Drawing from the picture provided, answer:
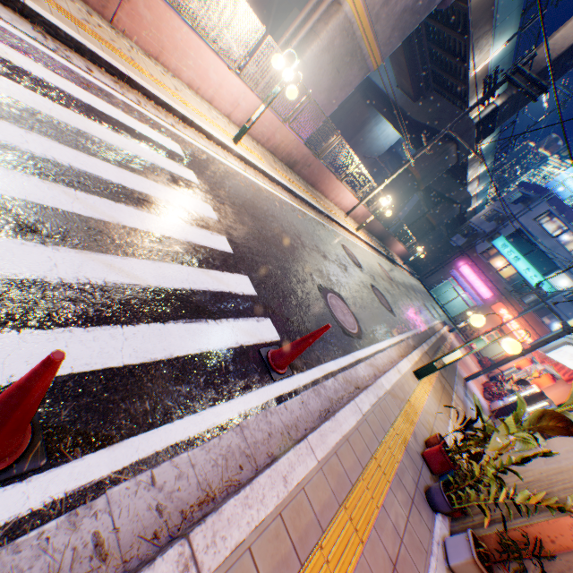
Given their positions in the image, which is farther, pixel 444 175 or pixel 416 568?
pixel 444 175

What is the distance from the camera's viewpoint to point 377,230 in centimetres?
2155

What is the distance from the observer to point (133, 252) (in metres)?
2.81

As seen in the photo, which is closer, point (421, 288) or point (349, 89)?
point (349, 89)

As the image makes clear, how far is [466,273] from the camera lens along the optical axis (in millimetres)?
34281

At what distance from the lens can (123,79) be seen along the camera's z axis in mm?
4910

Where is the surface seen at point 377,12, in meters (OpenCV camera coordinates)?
(3.06, -9.23, 9.63)

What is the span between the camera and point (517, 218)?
105ft

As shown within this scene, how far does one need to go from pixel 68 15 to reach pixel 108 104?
180 centimetres

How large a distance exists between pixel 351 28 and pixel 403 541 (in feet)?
43.5

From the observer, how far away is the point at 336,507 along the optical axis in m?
2.46

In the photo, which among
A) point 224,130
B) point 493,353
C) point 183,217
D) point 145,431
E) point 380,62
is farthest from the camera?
point 493,353

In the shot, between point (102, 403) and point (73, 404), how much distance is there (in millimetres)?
155

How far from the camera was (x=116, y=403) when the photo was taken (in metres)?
1.88

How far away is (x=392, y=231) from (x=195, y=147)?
66.2 metres

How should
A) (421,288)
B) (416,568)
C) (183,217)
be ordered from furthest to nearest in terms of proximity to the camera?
1. (421,288)
2. (183,217)
3. (416,568)

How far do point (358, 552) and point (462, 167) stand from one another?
32.8 m

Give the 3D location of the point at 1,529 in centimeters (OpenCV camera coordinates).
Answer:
(-123, 105, 124)

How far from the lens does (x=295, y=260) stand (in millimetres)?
6141

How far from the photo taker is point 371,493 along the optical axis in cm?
292

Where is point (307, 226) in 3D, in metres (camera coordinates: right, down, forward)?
(0.65, -1.85, 8.90)

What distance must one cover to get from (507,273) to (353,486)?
127ft

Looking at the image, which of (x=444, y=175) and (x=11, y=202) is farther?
(x=444, y=175)
